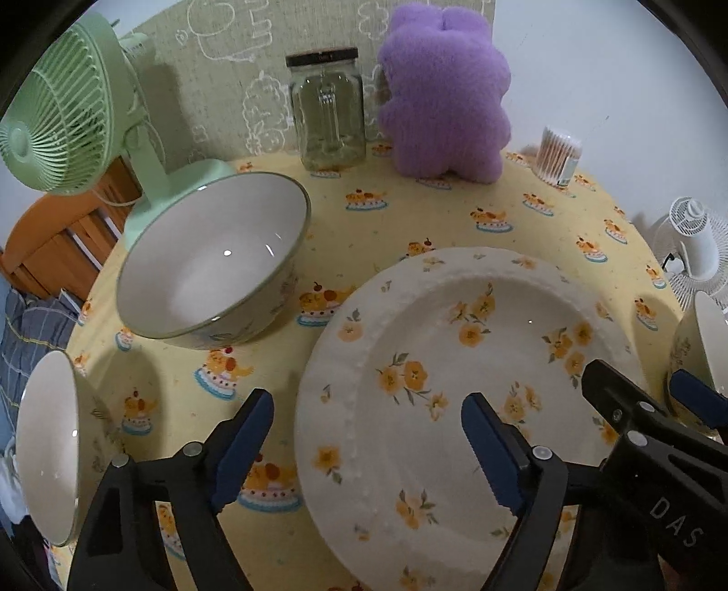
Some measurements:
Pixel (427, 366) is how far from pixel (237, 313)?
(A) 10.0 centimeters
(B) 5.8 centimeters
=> (A)
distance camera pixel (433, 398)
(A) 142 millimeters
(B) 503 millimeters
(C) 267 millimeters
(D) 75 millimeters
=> (A)
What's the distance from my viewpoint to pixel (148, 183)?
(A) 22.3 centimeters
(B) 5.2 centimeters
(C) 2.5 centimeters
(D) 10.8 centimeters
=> (A)
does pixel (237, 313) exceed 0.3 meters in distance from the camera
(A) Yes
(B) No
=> (B)
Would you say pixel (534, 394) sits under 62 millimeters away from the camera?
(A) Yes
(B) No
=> (B)
